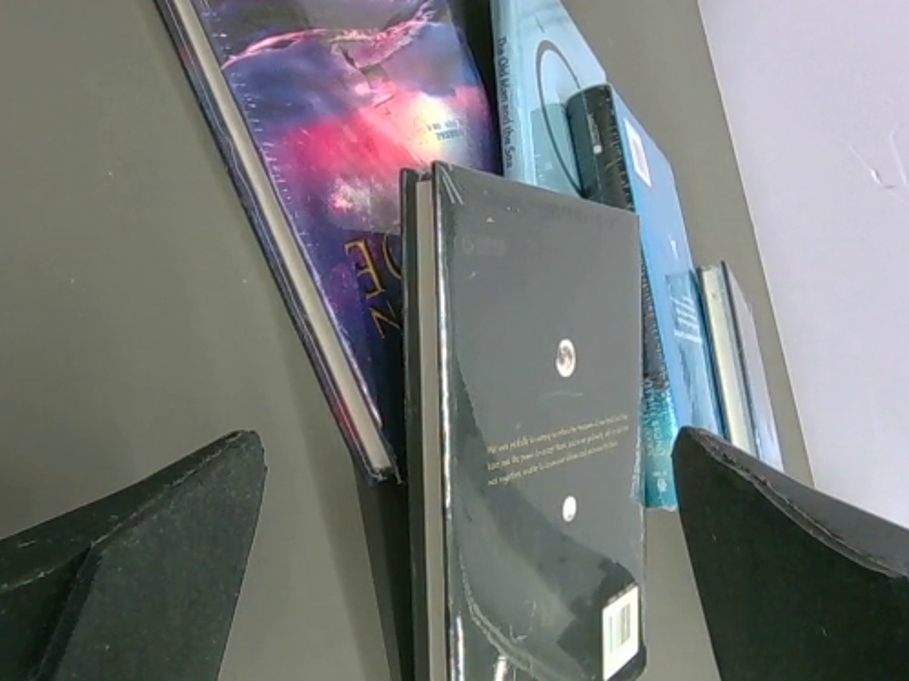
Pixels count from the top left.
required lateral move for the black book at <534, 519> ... Right.
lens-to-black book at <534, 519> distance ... 259 mm.
